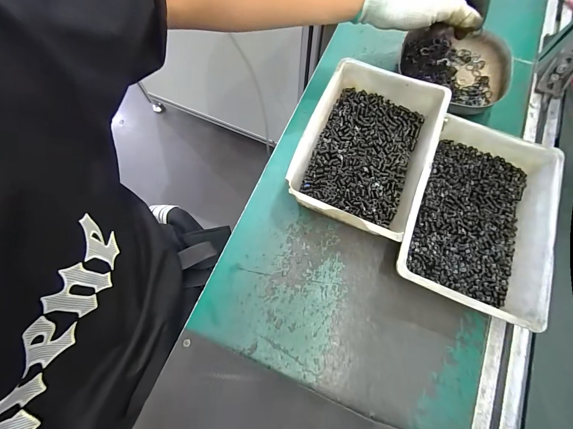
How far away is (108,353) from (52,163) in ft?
0.635

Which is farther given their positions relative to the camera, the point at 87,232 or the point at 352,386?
the point at 352,386

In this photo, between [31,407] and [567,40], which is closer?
[31,407]

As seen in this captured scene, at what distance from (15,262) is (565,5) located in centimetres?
76.2

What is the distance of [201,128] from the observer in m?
1.210

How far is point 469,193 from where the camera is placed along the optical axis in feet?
1.042

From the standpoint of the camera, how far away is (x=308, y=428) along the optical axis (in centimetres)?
25.9

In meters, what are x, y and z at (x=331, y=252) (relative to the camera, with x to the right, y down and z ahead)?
(0.053, 0.044, 0.319)

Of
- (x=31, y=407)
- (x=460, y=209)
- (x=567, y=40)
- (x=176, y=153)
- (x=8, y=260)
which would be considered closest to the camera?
(x=8, y=260)

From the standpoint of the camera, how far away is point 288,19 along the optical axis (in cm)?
31.9

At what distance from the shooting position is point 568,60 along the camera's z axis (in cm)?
36.5

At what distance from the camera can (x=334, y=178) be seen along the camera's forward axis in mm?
325

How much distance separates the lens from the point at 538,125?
373 mm

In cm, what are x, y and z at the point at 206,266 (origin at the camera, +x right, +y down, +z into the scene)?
(-11.4, 7.4, 39.5)

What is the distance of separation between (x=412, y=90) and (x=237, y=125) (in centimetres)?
81.7

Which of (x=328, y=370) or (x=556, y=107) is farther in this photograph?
(x=556, y=107)

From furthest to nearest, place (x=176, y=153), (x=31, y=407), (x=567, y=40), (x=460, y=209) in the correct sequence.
(x=176, y=153) → (x=567, y=40) → (x=460, y=209) → (x=31, y=407)

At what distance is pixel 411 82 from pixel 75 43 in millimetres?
334

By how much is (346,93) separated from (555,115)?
0.290 meters

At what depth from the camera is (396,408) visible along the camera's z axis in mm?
266

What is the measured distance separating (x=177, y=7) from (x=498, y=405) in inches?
20.07

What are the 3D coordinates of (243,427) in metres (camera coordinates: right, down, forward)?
(-0.041, 0.205, 0.263)

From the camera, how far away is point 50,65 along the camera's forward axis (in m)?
0.194
